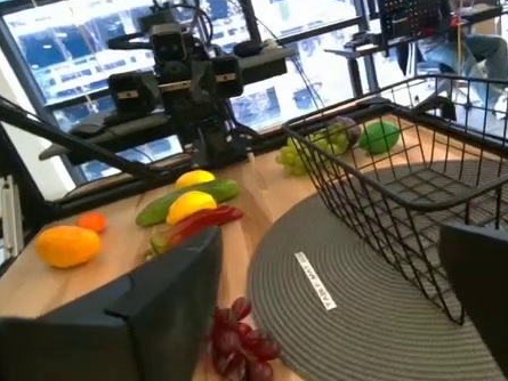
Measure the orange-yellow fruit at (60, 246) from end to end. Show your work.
Physical span: about 8.6 cm
Edge pixels: (35, 246), (99, 246)
Apparent span = 99 - 35 = 64 px
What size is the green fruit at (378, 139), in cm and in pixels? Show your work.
Physical span: about 5.9 cm
Edge pixels: (371, 153), (388, 122)
Apparent span = sqrt((388 - 371)^2 + (153 - 122)^2) = 35 px
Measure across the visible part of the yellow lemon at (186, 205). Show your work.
Physical span: about 6.5 cm
Edge pixels: (168, 213), (211, 196)
Apparent span = sqrt((211 - 168)^2 + (213 - 196)^2) = 46 px
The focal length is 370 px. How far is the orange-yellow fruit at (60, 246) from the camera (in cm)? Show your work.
Depth = focal length * physical span / apparent span = 370 * 8.6 / 64 = 49.7 cm
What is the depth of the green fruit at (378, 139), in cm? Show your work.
Depth = focal length * physical span / apparent span = 370 * 5.9 / 35 = 62.4 cm
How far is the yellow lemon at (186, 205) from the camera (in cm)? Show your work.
Depth = focal length * physical span / apparent span = 370 * 6.5 / 46 = 52.3 cm
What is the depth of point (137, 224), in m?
0.578
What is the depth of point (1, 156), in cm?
63.6
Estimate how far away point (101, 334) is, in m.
0.053
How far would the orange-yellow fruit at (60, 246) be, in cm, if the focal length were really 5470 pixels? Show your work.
Depth = focal length * physical span / apparent span = 5470 * 8.6 / 64 = 735.0 cm
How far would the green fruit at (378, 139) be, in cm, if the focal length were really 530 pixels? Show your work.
Depth = focal length * physical span / apparent span = 530 * 5.9 / 35 = 89.3 cm
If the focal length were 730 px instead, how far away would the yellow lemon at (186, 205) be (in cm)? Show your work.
Depth = focal length * physical span / apparent span = 730 * 6.5 / 46 = 103.2 cm
